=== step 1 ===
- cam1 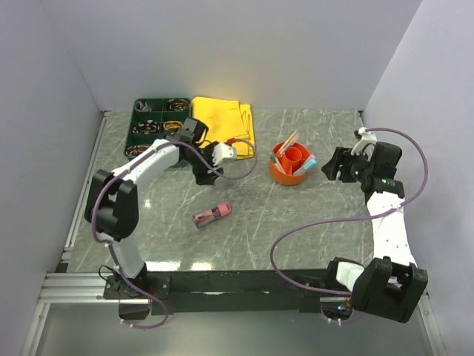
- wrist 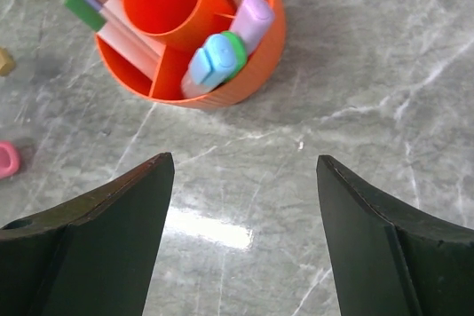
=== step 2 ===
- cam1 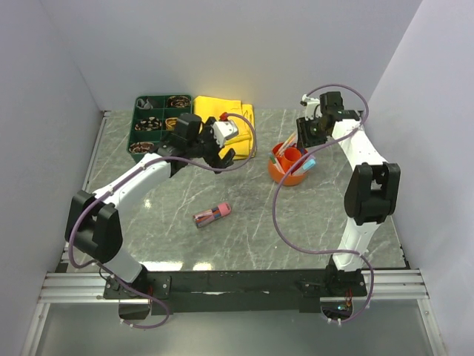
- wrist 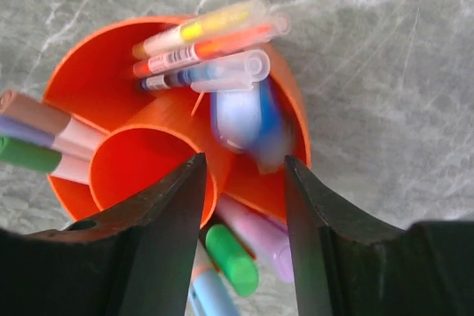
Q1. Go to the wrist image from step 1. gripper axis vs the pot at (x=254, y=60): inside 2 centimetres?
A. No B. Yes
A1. A

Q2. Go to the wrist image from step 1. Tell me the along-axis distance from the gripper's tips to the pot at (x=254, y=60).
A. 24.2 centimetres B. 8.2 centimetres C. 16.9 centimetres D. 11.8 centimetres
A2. D

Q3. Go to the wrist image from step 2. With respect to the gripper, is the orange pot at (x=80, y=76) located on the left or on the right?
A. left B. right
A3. A

